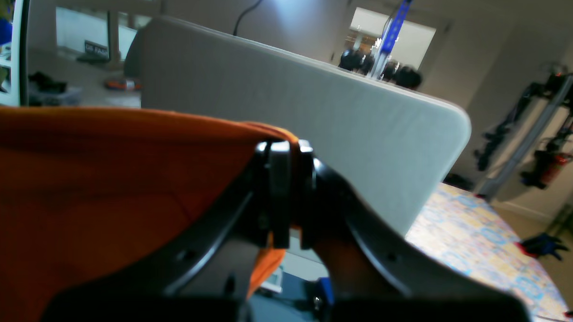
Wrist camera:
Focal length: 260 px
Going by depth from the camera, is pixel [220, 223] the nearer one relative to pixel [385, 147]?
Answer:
Yes.
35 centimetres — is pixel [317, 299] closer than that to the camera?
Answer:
No.
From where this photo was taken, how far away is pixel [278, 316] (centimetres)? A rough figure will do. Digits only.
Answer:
50
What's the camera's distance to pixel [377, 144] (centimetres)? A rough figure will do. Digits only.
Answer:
53
